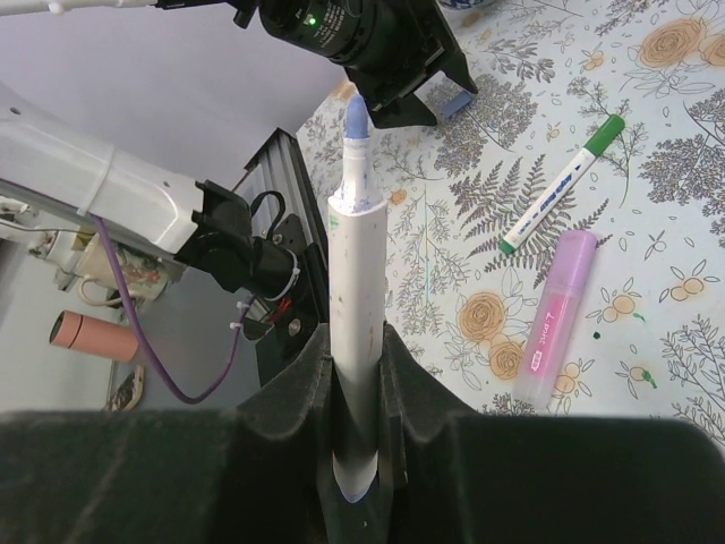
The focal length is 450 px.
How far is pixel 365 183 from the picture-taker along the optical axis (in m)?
0.089

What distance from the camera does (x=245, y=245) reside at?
454 mm

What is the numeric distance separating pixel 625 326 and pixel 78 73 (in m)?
0.704

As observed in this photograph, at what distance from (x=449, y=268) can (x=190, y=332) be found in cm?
47.3

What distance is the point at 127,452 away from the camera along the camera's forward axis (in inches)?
1.27

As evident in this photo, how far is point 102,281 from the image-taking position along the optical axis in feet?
2.587

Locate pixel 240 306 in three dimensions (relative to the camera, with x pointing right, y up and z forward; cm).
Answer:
(-16.4, -4.0, 59.7)

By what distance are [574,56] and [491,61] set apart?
0.300ft

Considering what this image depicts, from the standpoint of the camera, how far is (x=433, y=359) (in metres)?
0.354

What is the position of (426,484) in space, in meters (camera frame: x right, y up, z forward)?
(0.007, -0.024, 0.051)

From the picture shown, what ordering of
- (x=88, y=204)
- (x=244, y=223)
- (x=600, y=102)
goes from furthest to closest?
1. (x=244, y=223)
2. (x=88, y=204)
3. (x=600, y=102)

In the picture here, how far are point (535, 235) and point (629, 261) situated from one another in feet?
0.230

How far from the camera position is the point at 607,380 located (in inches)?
10.31

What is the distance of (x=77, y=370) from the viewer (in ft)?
7.300

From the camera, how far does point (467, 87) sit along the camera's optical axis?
0.406 meters

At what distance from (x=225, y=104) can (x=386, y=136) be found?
0.304 meters

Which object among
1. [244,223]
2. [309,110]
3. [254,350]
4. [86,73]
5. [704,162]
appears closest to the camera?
[704,162]

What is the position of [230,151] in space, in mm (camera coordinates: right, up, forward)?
(-219, 208, 736)

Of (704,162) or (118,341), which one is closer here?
(704,162)

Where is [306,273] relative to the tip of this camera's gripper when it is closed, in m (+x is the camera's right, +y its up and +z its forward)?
(-0.064, 0.023, 0.369)

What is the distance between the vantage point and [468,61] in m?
0.465

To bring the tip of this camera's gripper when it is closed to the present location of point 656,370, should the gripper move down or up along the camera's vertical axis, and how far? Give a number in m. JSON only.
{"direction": "down", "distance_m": 0.033}

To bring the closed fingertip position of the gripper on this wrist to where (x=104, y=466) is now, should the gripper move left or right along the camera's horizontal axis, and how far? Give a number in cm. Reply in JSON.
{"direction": "left", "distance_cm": 1.7}

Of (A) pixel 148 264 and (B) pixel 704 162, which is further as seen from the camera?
(A) pixel 148 264

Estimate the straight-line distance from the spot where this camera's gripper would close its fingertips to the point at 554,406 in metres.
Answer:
0.187

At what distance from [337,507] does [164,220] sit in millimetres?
294
